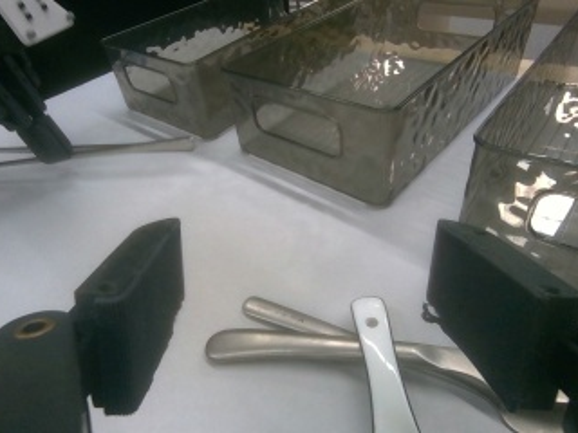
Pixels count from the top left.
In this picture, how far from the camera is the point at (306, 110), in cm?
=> around 26.6 cm
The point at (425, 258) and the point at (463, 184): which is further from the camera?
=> the point at (463, 184)
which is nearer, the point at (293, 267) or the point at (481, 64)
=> the point at (293, 267)
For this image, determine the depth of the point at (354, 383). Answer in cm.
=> around 19.0 cm
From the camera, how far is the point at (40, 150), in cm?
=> around 33.0 cm
